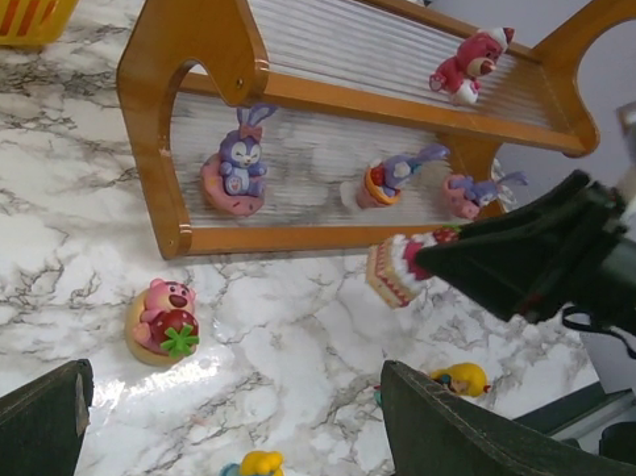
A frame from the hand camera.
Horizontally, the pink bear located at (166, 295) is offset from the gripper to the left.
The arm's lateral step to align the jaws with the pink toy located at (479, 51) is 18.9 centimetres to the right.
To line the gripper up with the cake toy located at (161, 328), it needs to move 5.8 centimetres to the left.
From the lens, the pink toy located at (479, 51) is about 41.5 centimetres away.
The straight-line distance between the gripper tips and the purple bunny located at (240, 150) is 31.5 centimetres.
